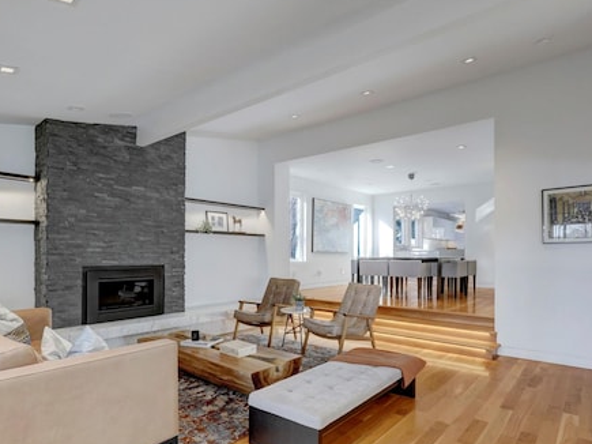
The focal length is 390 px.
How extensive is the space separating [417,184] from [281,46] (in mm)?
6843

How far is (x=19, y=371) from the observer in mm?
1833

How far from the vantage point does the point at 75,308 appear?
5.12 meters

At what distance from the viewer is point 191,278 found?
662cm

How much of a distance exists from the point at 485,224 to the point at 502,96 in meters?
5.13

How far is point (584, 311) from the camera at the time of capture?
4.08 metres

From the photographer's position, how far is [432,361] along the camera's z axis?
436 centimetres

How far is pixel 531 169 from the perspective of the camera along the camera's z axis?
454 centimetres

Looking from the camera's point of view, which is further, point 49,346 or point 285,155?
point 285,155

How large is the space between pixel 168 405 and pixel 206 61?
296 centimetres

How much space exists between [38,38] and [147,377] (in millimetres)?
2647

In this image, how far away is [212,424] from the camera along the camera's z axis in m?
2.89

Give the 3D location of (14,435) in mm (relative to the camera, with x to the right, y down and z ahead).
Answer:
(-1250, 951, 1750)

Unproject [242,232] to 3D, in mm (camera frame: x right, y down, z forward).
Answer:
(-956, 204, 7254)

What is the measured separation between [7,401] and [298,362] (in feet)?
7.25

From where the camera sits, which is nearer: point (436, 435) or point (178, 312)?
point (436, 435)

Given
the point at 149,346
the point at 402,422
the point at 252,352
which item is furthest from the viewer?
the point at 252,352

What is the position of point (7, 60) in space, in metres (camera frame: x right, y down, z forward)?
(-2.33, -1.30, 3.41)

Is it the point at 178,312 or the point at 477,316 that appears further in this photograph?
the point at 178,312

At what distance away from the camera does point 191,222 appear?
22.0 ft

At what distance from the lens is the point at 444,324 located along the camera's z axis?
17.1 feet

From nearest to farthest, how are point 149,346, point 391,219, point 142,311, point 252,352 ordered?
point 149,346
point 252,352
point 142,311
point 391,219

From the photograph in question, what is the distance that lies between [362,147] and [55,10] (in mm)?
4373
